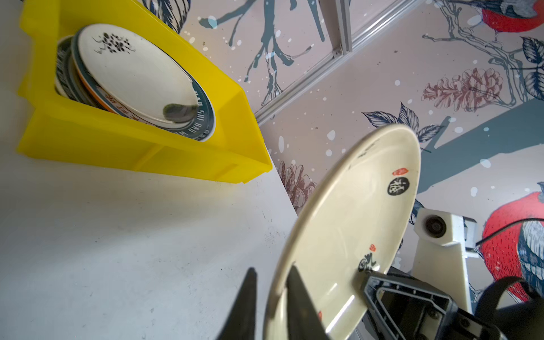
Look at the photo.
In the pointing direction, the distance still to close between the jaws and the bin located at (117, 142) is 133 millimeters.
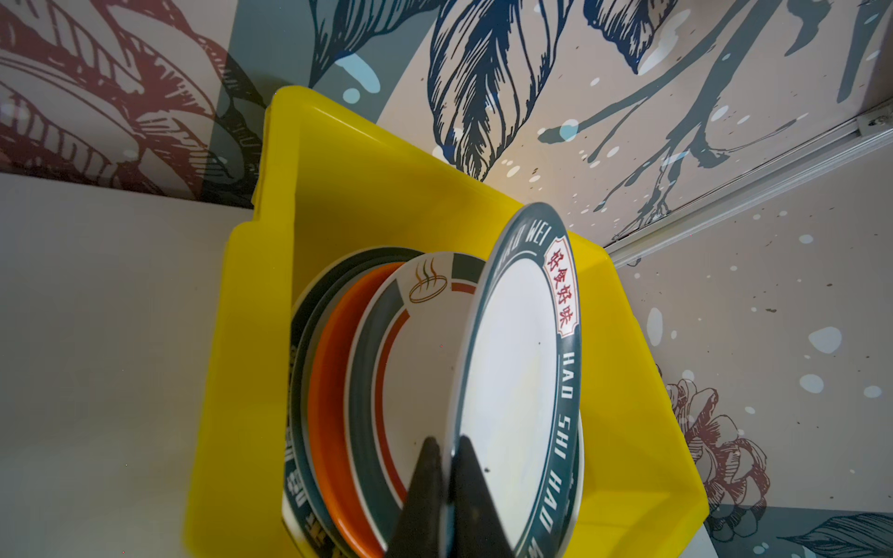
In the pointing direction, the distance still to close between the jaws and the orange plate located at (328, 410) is 41 millimeters.
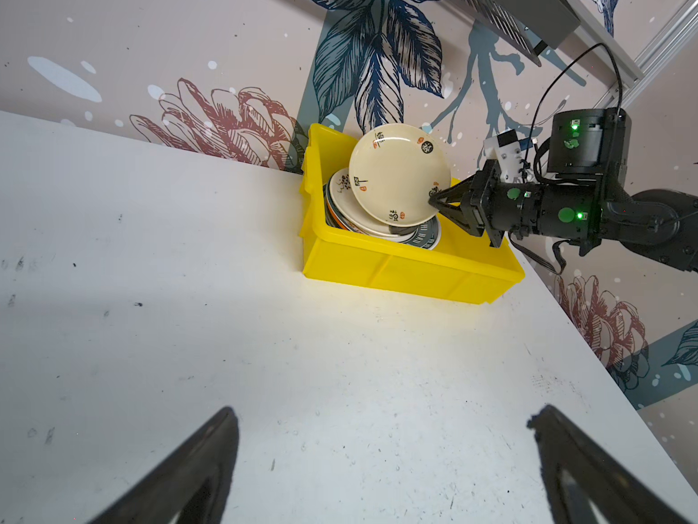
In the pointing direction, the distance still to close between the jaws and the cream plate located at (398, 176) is 401 millimeters.
